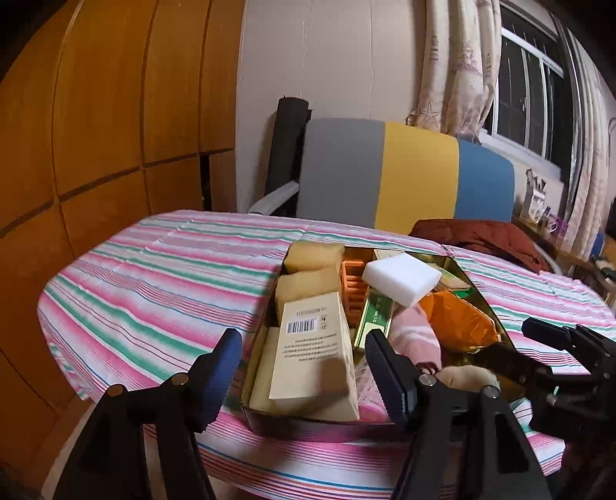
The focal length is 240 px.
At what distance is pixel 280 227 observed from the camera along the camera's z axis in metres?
0.553

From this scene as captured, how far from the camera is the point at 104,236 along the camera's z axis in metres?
0.575

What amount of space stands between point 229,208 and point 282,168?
1.569 ft

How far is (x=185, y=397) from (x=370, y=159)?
1.094 m

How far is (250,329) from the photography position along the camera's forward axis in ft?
0.907

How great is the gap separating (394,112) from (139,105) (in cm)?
121.8

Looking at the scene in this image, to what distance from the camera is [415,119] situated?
97.2 cm

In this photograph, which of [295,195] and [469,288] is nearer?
[469,288]

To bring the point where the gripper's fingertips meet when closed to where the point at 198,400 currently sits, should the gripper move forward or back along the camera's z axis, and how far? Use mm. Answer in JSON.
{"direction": "back", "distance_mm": 65}

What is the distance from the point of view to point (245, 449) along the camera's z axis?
15.0 cm

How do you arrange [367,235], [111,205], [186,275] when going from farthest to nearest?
[111,205] → [367,235] → [186,275]

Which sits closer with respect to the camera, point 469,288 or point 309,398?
point 309,398

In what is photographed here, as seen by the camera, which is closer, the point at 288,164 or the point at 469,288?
the point at 469,288

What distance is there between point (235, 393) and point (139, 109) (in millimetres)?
937

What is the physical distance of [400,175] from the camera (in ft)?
3.075

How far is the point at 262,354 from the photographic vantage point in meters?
0.182

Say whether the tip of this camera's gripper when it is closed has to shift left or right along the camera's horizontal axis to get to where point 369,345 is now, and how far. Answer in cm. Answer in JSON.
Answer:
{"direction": "right", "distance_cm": 3.3}

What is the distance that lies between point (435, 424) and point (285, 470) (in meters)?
0.152

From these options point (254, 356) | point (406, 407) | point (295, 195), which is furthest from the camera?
point (295, 195)

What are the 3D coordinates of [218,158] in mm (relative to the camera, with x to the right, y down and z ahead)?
(-472, -621, 1169)

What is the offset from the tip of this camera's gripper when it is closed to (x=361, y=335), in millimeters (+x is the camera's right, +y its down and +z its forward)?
(56, 29, 84)

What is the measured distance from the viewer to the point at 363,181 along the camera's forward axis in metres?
0.991

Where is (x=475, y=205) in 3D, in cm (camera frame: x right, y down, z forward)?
(82.2, -30.0, 87.7)

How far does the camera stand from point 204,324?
0.908 ft

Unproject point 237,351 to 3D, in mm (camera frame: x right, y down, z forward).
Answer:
(-31, 40, 105)

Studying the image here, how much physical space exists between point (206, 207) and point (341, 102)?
3.115ft

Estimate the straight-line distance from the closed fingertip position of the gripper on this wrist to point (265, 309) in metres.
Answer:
0.108
